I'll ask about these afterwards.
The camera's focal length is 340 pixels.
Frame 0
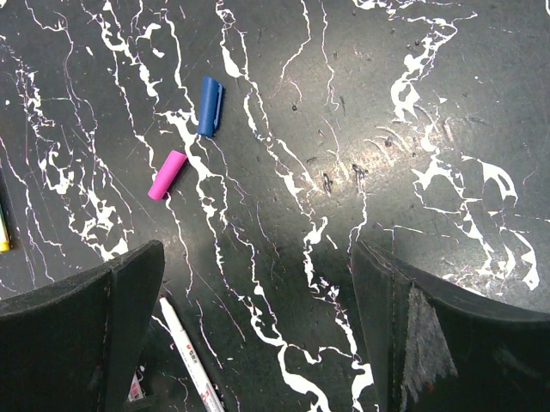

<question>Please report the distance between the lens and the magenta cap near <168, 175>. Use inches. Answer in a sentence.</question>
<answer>The magenta cap near <168, 175> is at a depth of 9.9 in.</answer>
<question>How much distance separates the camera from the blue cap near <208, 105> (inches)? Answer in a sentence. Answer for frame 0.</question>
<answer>The distance between the lens and the blue cap near <208, 105> is 9.5 in.</answer>
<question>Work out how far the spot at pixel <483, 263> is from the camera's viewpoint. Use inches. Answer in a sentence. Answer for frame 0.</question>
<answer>The distance between the lens and the spot at pixel <483, 263> is 7.9 in.</answer>
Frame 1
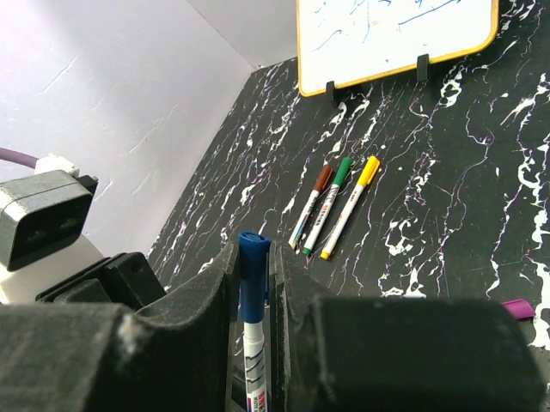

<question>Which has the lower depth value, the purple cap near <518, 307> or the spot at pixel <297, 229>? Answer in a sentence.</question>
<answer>Of the purple cap near <518, 307> and the spot at pixel <297, 229>, the camera is closer to the purple cap near <518, 307>.</answer>
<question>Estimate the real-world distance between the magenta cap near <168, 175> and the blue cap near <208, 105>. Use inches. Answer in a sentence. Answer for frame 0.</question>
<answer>The straight-line distance between the magenta cap near <168, 175> and the blue cap near <208, 105> is 2.3 in.</answer>
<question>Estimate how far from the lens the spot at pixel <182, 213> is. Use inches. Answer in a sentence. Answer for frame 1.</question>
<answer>Measured from the camera, the spot at pixel <182, 213> is 29.1 in away.</answer>
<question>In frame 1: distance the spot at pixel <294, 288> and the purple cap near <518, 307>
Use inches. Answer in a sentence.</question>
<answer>The spot at pixel <294, 288> and the purple cap near <518, 307> are 9.3 in apart.</answer>
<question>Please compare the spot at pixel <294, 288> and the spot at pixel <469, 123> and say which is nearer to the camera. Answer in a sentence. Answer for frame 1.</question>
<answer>Between the spot at pixel <294, 288> and the spot at pixel <469, 123>, the one that comes first in depth is the spot at pixel <294, 288>.</answer>
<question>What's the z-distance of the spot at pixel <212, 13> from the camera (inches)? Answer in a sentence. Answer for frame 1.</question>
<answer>The range from the camera to the spot at pixel <212, 13> is 30.8 in.</answer>
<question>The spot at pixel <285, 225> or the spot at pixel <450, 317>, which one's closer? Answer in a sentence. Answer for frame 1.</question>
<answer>The nearer to the camera, of the spot at pixel <450, 317> and the spot at pixel <285, 225>, is the spot at pixel <450, 317>.</answer>
